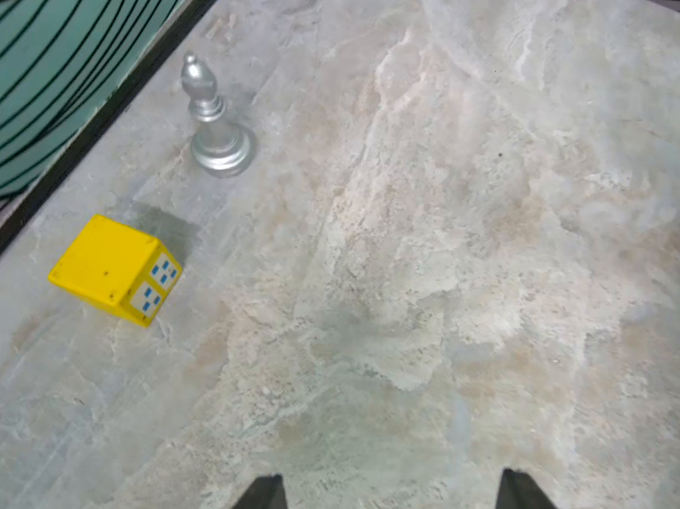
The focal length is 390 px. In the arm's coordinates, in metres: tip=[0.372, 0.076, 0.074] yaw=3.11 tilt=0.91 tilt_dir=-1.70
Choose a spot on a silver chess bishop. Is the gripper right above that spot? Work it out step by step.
Silver chess bishop: pixel (222, 144)
Going straight down, the gripper lands at: (371, 476)
Gap right in the picture ≈ -0.077 m
Gap up in the picture ≈ 0.138 m
Picture right, in the arm's axes = (cos(yaw), sin(yaw)) = (cos(3.11), sin(3.11)) = (-1.000, 0.032)
Picture up, in the arm's axes = (-sin(yaw), cos(yaw)) = (-0.032, -1.000)
Move = gap right * picture right + gap up * picture up = -0.077 * (-1.000, 0.032) + 0.138 * (-0.032, -1.000) = (0.073, -0.140) m
Goal = tip + move = (0.372, 0.076) + (0.073, -0.140) = (0.445, -0.064) m
Length of the move = sqrt(0.073^2 + (-0.140)^2) = 0.158 m
Lined up (within 0.02 m)? 0.158 >= 0.02, so no
